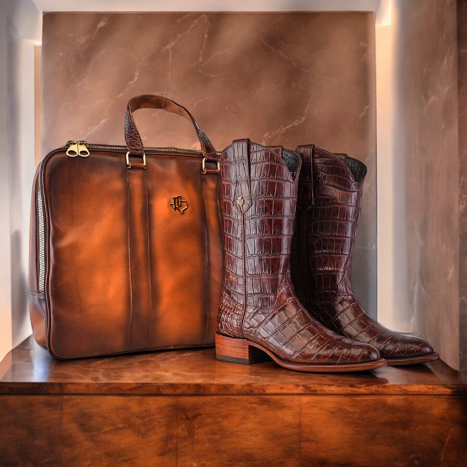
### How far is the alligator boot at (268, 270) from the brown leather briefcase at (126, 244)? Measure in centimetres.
Roughly 25.4 centimetres.

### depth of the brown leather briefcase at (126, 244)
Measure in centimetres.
Roughly 127.2 centimetres.

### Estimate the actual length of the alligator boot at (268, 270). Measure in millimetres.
Roughly 384 millimetres.

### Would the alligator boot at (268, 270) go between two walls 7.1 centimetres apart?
No.

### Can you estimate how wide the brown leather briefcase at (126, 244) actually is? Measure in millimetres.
Roughly 457 millimetres.

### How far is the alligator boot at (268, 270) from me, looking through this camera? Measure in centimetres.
Roughly 120.4 centimetres.

